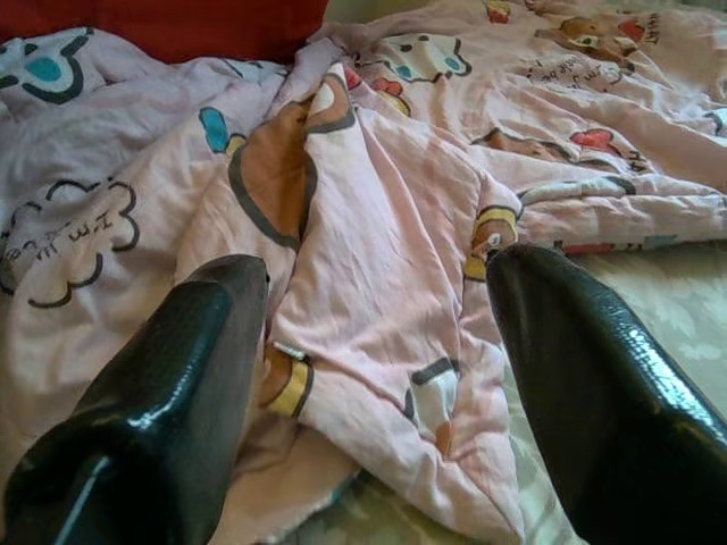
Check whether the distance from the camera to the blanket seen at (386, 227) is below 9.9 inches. no
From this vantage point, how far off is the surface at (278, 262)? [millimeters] Maybe 310 millimeters.
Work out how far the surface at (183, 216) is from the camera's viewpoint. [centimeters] Somewhere near 35.6 centimeters.
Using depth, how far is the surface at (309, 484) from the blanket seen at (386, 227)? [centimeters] My estimate is 19.3 centimeters.
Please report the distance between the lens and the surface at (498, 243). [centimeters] I'd say 39.1 centimeters.
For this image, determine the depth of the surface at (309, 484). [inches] Estimated at 10.7 inches.
